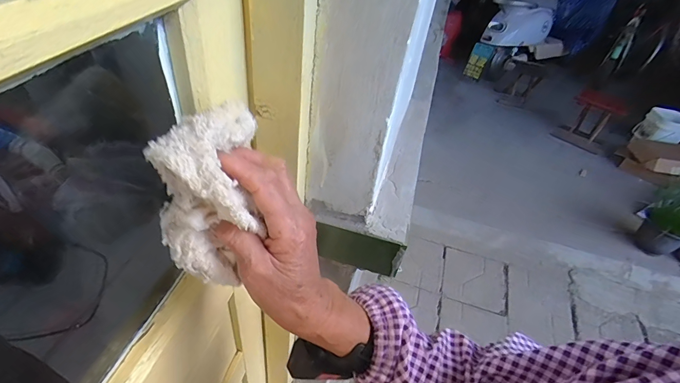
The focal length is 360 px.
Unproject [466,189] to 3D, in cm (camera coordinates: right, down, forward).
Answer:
(75.3, -1.1, 220.1)

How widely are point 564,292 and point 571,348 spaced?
1773 millimetres

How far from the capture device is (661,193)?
2.20 m

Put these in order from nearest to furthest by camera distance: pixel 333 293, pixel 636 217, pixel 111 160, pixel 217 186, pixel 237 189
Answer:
pixel 217 186, pixel 237 189, pixel 333 293, pixel 111 160, pixel 636 217

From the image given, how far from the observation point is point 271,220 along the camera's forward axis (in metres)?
0.26

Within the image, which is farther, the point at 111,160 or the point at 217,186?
the point at 111,160

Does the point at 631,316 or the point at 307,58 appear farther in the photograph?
the point at 631,316

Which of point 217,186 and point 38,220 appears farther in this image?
point 38,220

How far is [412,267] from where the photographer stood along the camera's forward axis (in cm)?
173.5

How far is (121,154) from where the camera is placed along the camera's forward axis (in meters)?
1.27

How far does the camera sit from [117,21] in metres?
0.18

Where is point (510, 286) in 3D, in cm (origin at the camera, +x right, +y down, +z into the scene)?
(81.7, 45.9, 178.0)

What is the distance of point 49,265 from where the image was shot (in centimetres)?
142.8

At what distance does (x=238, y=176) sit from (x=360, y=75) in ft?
0.57

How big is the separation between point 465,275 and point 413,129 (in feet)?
4.26

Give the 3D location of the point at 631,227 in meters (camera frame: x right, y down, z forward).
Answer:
(1.510, 0.186, 1.947)

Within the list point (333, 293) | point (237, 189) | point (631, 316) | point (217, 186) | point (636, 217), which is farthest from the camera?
point (636, 217)

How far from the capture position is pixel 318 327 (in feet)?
0.96

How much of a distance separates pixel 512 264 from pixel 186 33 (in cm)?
193.2

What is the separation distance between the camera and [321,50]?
0.35 meters

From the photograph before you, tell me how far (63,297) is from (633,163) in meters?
3.18

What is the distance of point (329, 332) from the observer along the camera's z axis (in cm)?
29.7

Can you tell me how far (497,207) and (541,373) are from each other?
200.8 centimetres
